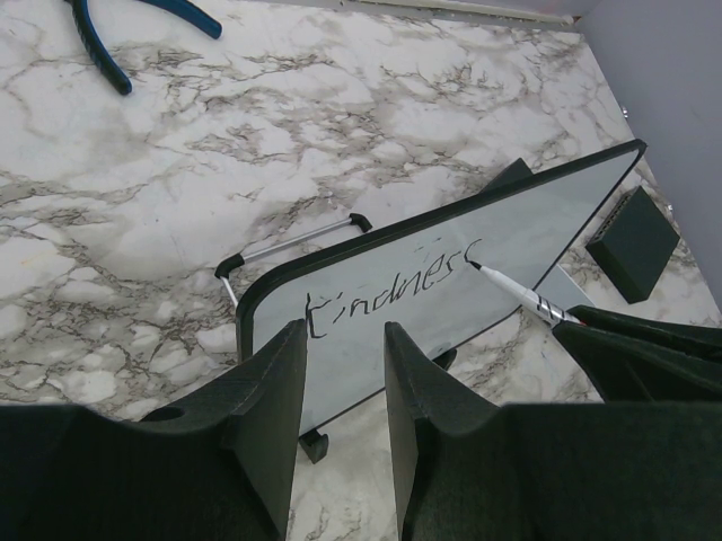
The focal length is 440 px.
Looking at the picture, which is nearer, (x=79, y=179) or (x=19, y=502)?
(x=19, y=502)

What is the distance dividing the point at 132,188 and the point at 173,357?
139 mm

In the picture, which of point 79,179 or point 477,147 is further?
point 477,147

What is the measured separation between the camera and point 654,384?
22.0 cm

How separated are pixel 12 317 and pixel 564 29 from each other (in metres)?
0.87

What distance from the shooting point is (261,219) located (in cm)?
39.0

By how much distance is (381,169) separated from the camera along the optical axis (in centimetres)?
46.8

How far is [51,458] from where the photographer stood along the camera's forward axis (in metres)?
0.04

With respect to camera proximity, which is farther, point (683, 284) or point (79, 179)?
point (683, 284)

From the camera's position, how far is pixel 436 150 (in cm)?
51.2

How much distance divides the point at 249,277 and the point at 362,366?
13.6cm

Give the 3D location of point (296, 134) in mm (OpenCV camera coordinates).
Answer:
(-67, -139, 433)

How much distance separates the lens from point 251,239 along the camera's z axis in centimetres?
38.0

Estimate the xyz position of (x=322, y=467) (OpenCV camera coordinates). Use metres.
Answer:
(-0.034, 0.151, 0.348)

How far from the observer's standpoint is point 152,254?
34.1 centimetres

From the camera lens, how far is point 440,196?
0.49 m

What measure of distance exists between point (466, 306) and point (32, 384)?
0.30m
